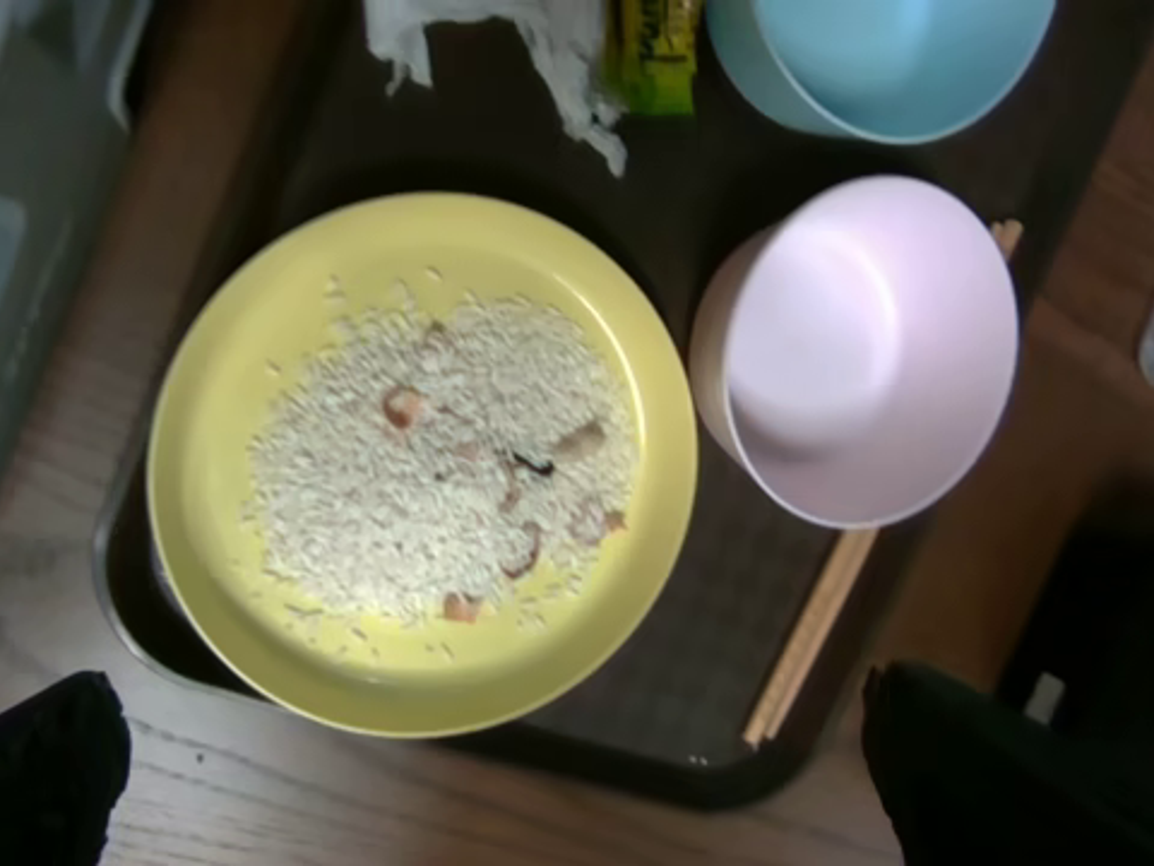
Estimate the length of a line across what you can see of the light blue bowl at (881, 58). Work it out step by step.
True span: about 9.6 cm
Opposite edges: (727, 72), (1022, 72)
Span in pixels = 1022 - 727 = 295 px
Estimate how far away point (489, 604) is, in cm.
29.0
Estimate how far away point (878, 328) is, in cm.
31.2
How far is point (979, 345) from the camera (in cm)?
28.5
